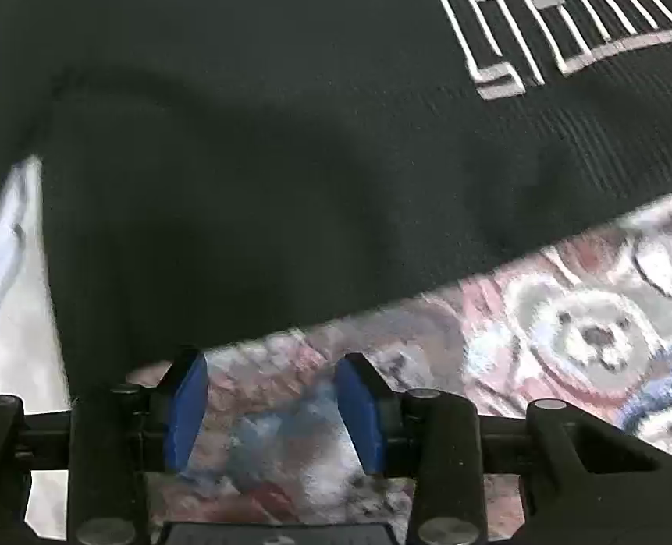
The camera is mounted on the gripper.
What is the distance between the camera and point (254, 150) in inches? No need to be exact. 7
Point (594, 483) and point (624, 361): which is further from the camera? point (624, 361)
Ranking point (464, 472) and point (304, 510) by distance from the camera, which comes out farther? point (304, 510)
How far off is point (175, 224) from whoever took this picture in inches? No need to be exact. 7
